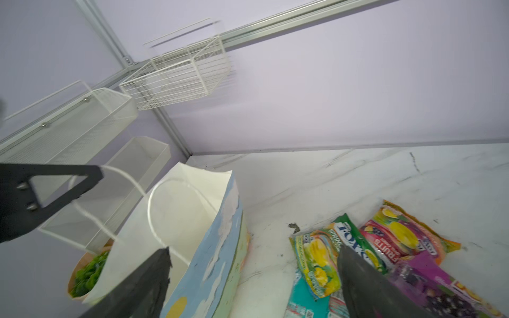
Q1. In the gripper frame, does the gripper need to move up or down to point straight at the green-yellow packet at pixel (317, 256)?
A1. down

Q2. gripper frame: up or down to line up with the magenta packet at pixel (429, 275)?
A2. down

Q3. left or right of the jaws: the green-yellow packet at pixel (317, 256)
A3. right

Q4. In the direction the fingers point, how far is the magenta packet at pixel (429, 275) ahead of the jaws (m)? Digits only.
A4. 0.110

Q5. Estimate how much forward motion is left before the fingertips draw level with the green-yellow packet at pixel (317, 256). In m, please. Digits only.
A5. 0.183

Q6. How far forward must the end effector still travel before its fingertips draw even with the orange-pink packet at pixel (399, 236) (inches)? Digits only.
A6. 7.5

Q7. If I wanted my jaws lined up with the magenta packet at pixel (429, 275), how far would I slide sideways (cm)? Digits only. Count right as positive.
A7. 27.7

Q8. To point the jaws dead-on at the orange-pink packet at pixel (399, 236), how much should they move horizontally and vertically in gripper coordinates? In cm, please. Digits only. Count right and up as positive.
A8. (29.5, -21.0)

